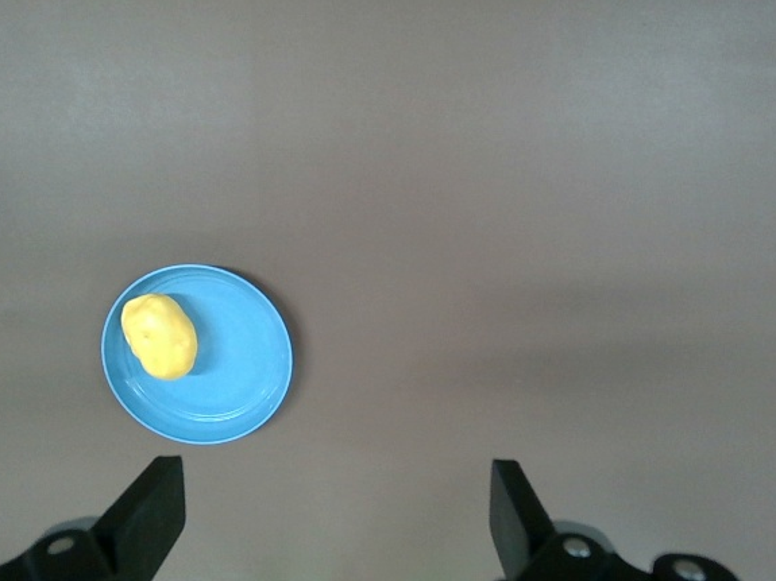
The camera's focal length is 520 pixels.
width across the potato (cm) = 6.3
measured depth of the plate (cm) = 56.4
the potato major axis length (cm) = 9.0
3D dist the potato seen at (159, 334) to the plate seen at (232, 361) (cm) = 8.7
